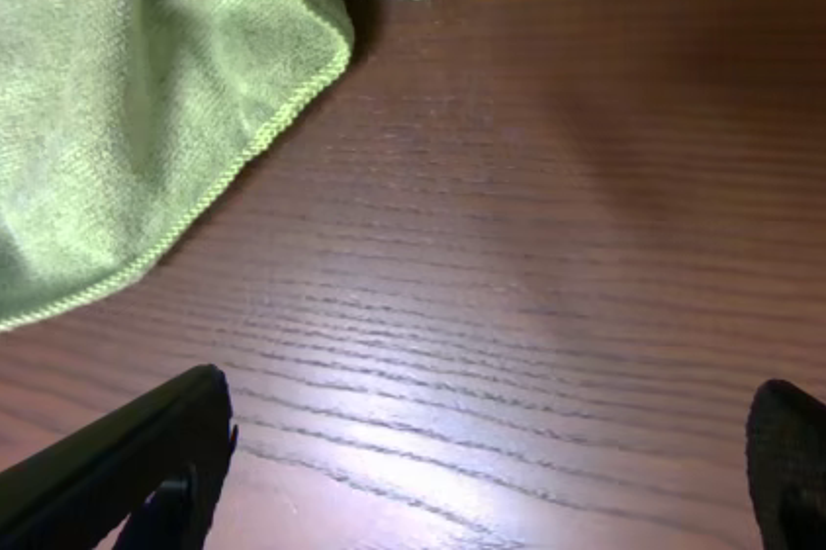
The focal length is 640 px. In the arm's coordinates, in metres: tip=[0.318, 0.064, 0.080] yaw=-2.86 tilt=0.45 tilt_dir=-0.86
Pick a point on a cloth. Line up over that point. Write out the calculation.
Cloth: at (112, 18)
Spot straight below the gripper: (551, 307)
Error right in the image ≈ -0.118 m
Error up in the image ≈ 0.081 m
Image right, in the arm's axes = (cos(yaw), sin(yaw)) = (cos(-2.86), sin(-2.86)) = (-0.961, -0.278)
Image up, in the arm's axes = (-sin(yaw), cos(yaw)) = (0.278, -0.961)
Move = error right × image right + error up × image up = -0.118 × (-0.961, -0.278) + 0.081 × (0.278, -0.961) = (0.136, -0.045) m
Goal = tip + move = (0.318, 0.064) + (0.136, -0.045) = (0.454, 0.019) m
Length of the move = √(0.136² + (-0.045)²) = 0.143 m
Lined up before moving (within 0.02 m)? 0.143 ≥ 0.02, so no
